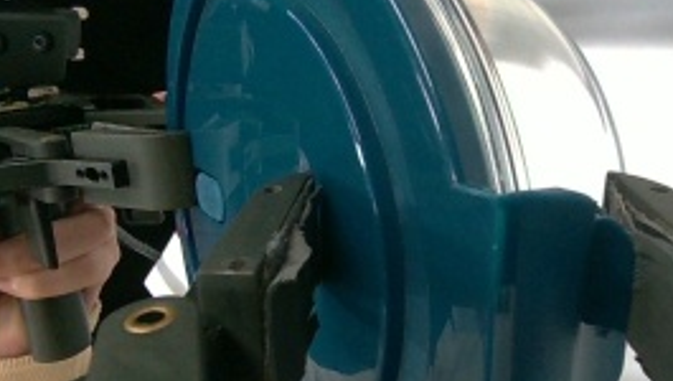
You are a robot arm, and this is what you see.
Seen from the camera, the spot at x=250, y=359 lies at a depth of 7 centimeters.
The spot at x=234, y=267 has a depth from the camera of 7 centimeters.
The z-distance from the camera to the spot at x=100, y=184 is 18 centimeters.
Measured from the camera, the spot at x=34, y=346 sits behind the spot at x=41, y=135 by 7 centimeters.
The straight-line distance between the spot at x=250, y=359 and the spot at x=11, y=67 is 22 centimeters.
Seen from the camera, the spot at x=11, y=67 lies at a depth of 24 centimeters.
